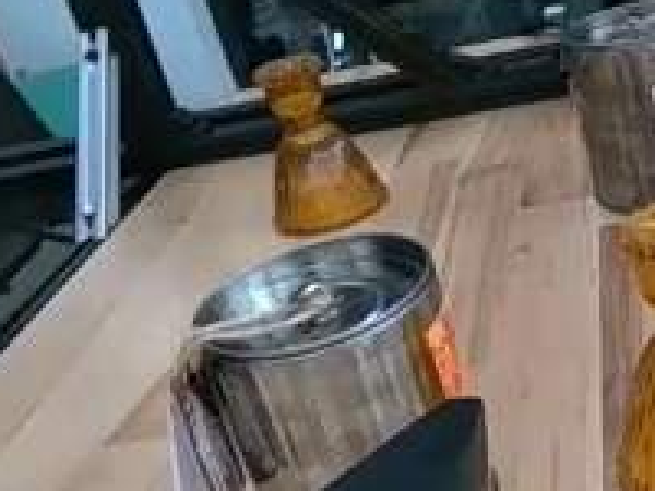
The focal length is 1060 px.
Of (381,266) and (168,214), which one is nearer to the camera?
(381,266)

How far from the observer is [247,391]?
1.073 ft

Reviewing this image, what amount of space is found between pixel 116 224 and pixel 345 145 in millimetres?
190

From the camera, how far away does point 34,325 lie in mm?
638

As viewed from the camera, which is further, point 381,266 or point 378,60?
point 378,60

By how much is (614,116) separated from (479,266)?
102mm

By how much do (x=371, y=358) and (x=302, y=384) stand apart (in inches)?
0.83

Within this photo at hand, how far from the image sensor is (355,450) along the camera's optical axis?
1.069 feet

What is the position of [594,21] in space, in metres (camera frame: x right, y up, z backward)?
(0.137, 0.116, -0.534)

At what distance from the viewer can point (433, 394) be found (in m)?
0.331

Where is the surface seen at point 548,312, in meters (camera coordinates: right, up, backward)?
(0.099, -0.030, -0.470)

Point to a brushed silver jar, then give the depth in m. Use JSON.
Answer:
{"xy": [316, 361], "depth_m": 0.315}

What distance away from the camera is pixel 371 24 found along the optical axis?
0.760 meters

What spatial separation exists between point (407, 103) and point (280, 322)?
454mm

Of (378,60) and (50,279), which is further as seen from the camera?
(378,60)

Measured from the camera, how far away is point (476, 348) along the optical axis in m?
0.460

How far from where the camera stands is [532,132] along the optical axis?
0.683 metres

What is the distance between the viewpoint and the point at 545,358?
0.437m
